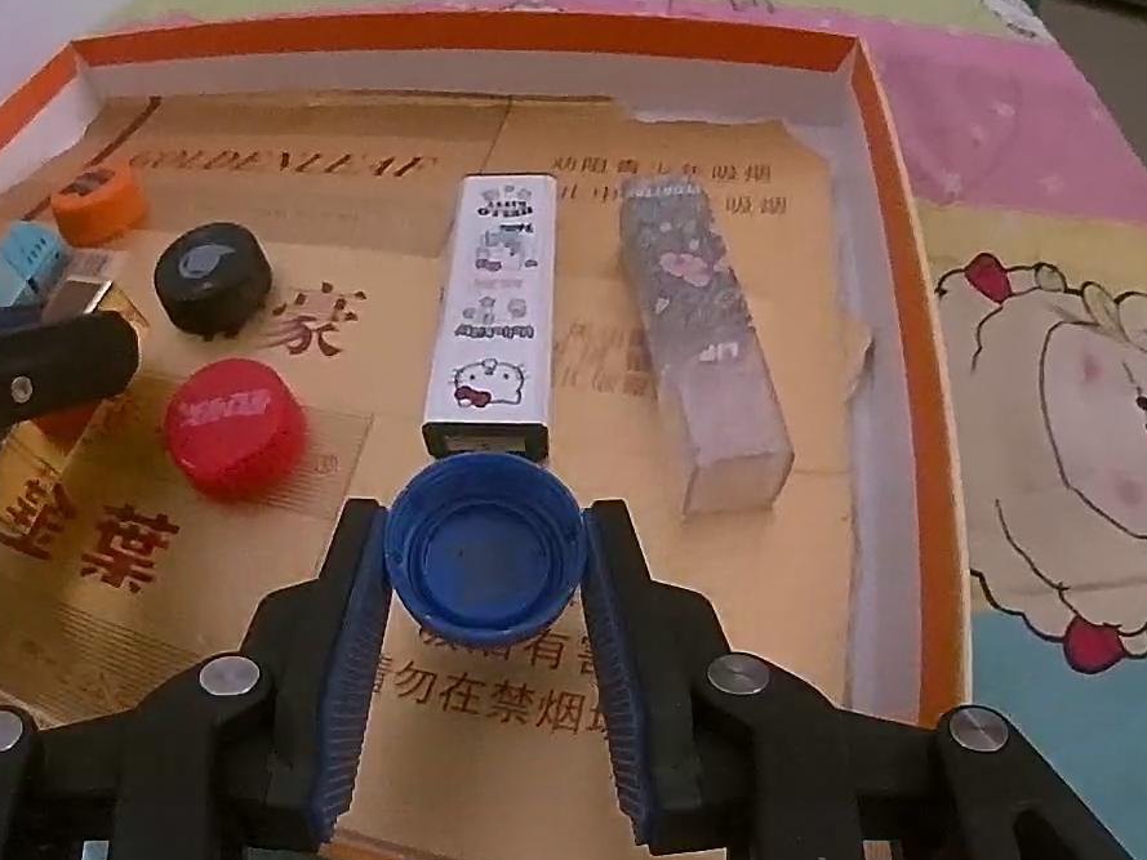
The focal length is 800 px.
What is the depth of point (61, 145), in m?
0.281
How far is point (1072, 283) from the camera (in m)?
0.179
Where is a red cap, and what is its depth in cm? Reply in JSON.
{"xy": [236, 420], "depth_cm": 15.9}
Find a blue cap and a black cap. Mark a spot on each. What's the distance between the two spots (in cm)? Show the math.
Blue cap: at (480, 537), depth ≈ 11.6 cm
Black cap: at (216, 268), depth ≈ 18.9 cm
Gap in the image plane ≈ 8.0 cm
Depth gap = 18.9 − 11.6 = 7.3 cm
Straight-line distance = √(gap in the image plane² + depth gap²) = √(8.0² + 7.3²) = 10.8 cm
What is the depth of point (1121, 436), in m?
0.144
